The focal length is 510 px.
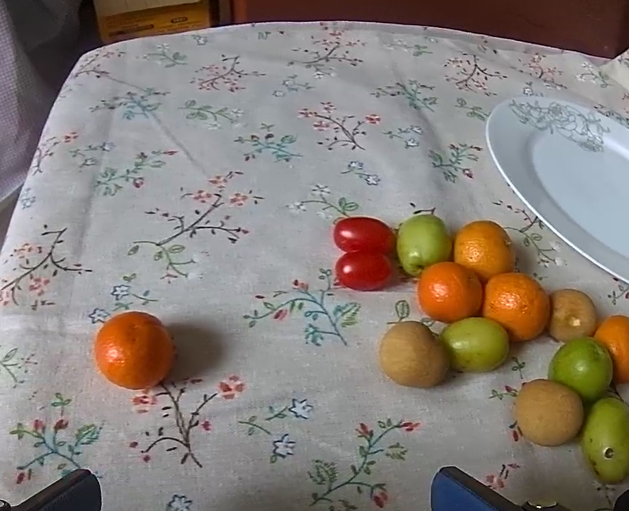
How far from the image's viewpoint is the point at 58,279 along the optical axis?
232mm

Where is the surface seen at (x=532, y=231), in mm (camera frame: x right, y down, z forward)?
(130, -18, 286)

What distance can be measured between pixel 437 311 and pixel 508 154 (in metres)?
0.151

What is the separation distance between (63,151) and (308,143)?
0.159m

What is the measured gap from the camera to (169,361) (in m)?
0.196

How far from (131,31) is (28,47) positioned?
0.122m

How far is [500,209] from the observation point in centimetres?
29.9

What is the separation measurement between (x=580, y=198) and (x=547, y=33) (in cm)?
24.2

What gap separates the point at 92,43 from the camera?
534 mm

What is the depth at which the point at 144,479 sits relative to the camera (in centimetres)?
17.0

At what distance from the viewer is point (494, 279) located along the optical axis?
22.8 cm

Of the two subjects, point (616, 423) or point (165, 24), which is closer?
point (616, 423)

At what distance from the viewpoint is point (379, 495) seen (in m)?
0.176

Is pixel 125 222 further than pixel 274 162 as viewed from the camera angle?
No

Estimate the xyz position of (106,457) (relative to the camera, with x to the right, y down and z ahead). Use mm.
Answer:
(-81, 76, 174)

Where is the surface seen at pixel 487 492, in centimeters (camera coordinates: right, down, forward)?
(4.3, 5.5, 10.9)

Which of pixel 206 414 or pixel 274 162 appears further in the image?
pixel 274 162

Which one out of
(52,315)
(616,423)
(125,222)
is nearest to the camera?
(616,423)

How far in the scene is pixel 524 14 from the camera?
432mm

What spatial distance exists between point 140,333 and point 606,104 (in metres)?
0.463

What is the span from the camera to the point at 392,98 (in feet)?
1.200

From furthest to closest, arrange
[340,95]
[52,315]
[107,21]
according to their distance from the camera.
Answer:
[107,21] → [340,95] → [52,315]

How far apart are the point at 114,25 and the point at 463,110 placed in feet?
1.310
